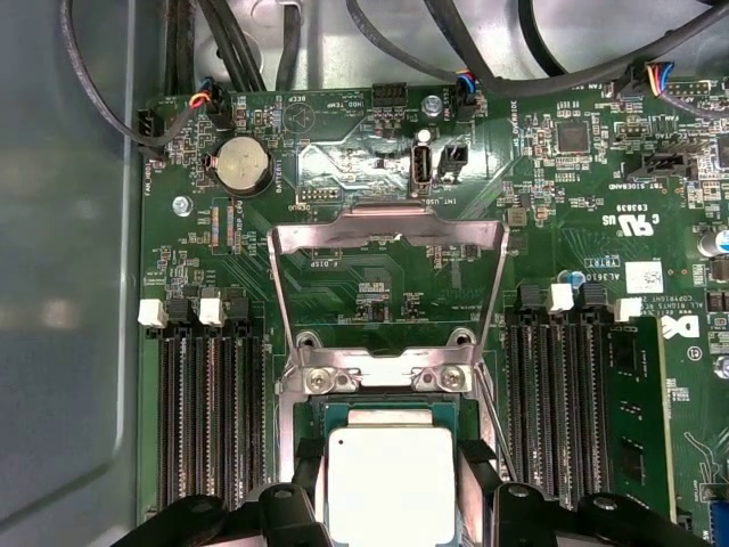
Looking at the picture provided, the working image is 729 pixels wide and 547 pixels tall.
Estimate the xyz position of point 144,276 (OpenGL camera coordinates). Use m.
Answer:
(-0.083, 0.001, -0.168)

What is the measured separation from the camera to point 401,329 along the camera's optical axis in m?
0.163

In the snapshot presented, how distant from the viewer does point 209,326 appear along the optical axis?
154 mm

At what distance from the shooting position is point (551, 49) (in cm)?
18.4

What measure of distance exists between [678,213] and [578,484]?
0.341 feet

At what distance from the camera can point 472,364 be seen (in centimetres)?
15.9

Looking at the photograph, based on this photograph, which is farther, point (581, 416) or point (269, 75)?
point (269, 75)

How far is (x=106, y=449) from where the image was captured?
14.8 cm

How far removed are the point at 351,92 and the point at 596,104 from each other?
92 millimetres

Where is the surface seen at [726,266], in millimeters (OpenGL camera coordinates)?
(129, 5, -158)

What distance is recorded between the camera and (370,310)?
164mm

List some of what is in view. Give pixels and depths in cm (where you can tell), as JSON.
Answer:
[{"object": "chip", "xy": [391, 480], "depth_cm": 14.8}, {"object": "cover", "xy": [370, 222]}]

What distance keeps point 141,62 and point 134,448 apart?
14.7cm

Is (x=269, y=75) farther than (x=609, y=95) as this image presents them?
Yes

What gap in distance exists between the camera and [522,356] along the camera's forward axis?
158 millimetres

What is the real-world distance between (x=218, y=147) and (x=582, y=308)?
0.457ft

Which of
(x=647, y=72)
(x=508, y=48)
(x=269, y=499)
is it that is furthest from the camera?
(x=508, y=48)

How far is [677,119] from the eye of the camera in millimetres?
166
